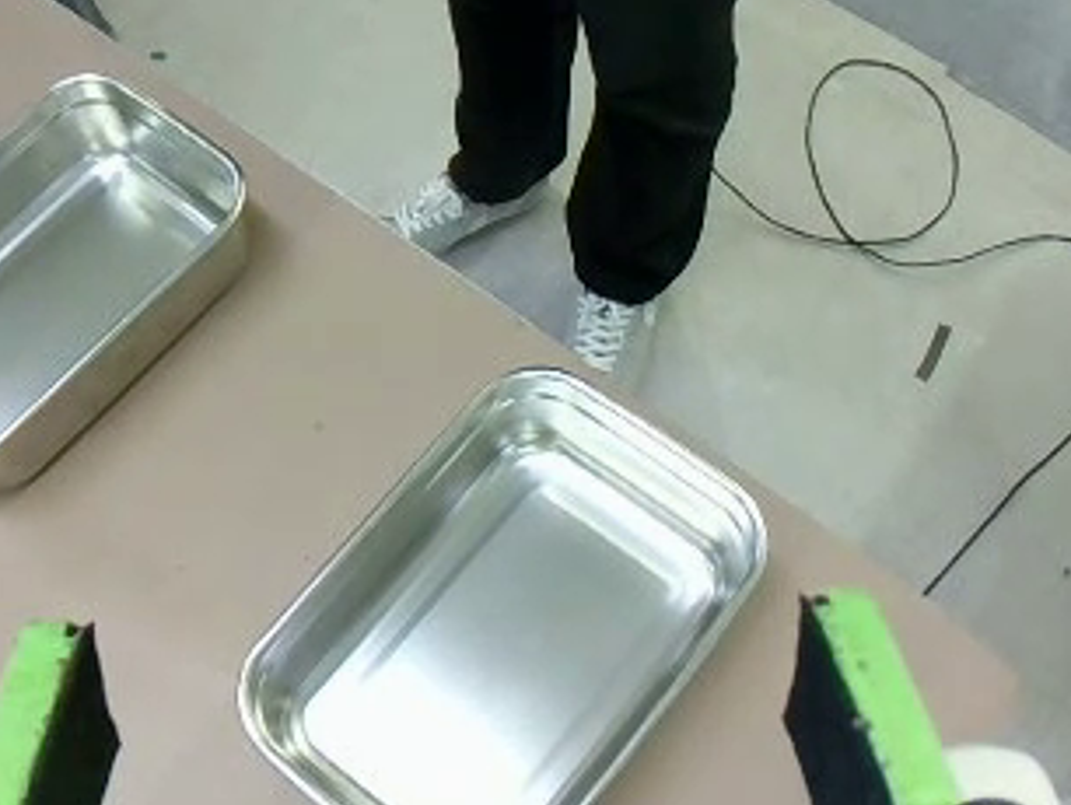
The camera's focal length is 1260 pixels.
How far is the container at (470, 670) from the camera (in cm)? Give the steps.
True span ≈ 13.1 cm
Edge pixels: (374, 513), (640, 741)
Span in the image = √((640 − 374)² + (741 − 513)²) = 350 px
Distance from the camera = focal length × true span ÷ span in the image = 1260 × 13.1 ÷ 350 = 47.2 cm
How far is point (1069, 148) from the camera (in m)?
1.652
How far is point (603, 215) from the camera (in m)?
1.367
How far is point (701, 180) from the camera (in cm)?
130.7
